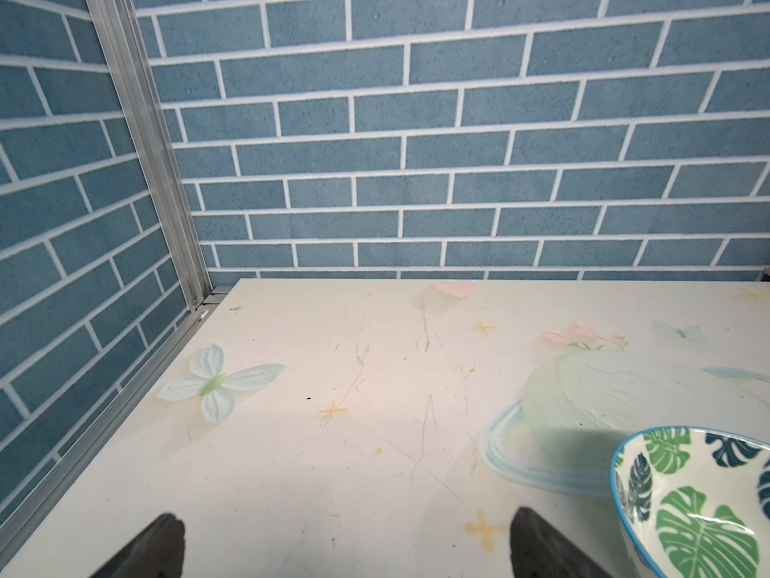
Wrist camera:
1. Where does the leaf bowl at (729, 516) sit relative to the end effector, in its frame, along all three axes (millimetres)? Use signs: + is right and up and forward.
221, -94, 62
